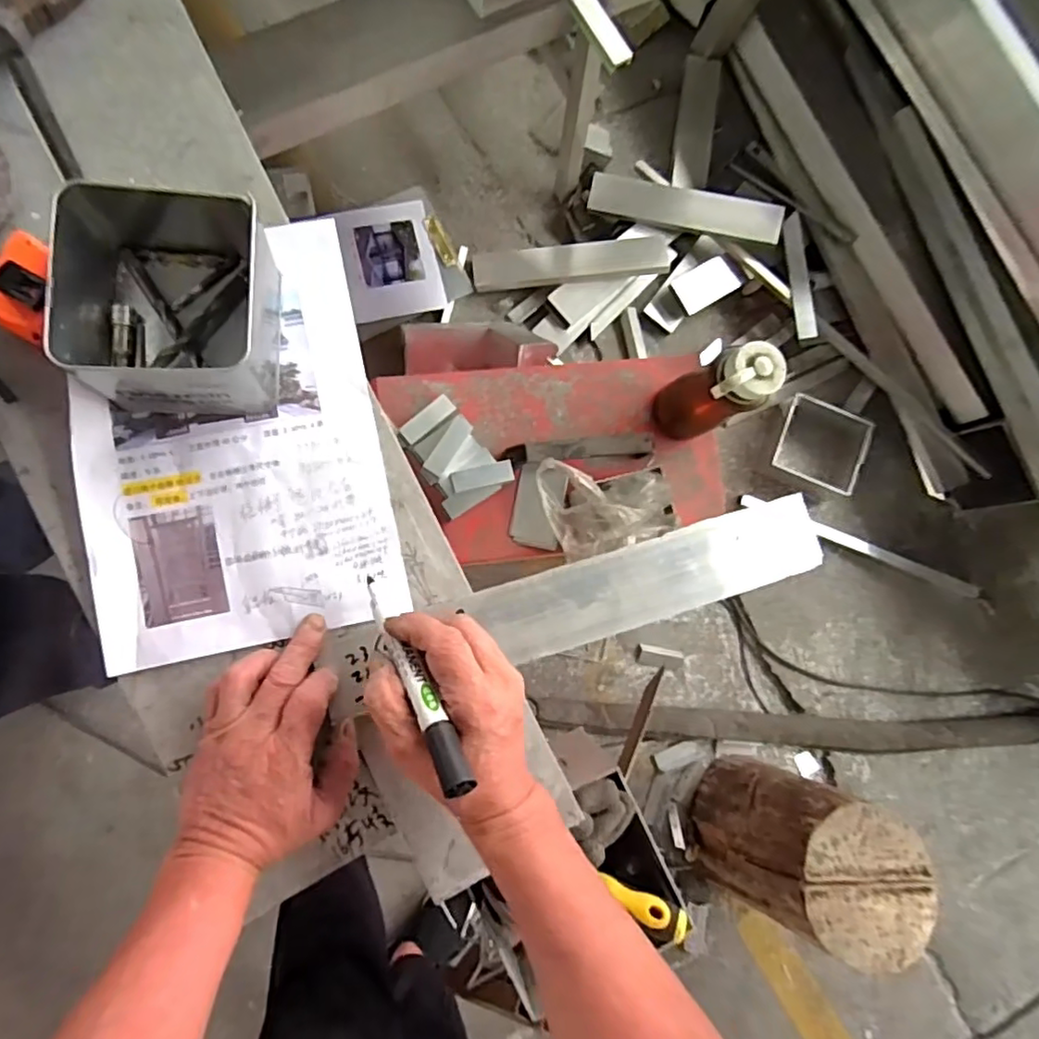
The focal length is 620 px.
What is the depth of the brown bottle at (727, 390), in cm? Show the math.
Edges: (652, 420), (785, 358)
Real size ≈ 17.3 cm
Size in pixels = √((785 − 652)² + (420 − 358)²) = 147 px
Distance = focal length × real size / size in pixels = 620 × 17.3 / 147 = 73.0 cm
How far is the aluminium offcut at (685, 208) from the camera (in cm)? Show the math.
Edges: (590, 192), (782, 229)
Real size ≈ 36.6 cm
Size in pixels = √((782 − 590)² + (229 − 192)²) = 196 px
Distance = focal length × real size / size in pixels = 620 × 36.6 / 196 = 115.8 cm
